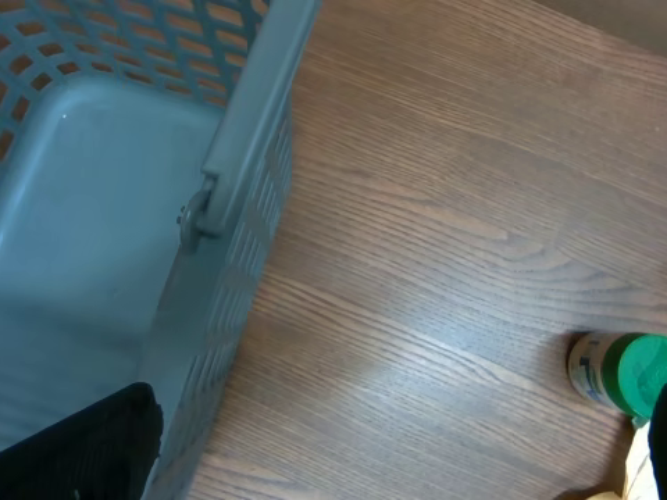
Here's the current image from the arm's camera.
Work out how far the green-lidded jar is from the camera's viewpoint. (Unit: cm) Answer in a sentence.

From the lens, the green-lidded jar is about 29.0 cm away.

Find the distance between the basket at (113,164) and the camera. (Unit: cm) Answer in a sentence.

Measured from the camera, the basket is 41.4 cm away.

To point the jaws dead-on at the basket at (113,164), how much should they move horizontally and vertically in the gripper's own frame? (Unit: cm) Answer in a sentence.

To line the gripper up with the basket at (113,164) in its own frame, it should move 24.9 cm to the left and 3.8 cm down.

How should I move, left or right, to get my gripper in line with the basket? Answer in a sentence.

To center on the basket, the arm must translate left.

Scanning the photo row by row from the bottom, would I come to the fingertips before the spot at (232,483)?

Nope.

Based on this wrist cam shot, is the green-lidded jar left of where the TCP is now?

nope

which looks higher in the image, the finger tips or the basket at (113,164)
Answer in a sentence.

The basket at (113,164) is higher in the image.

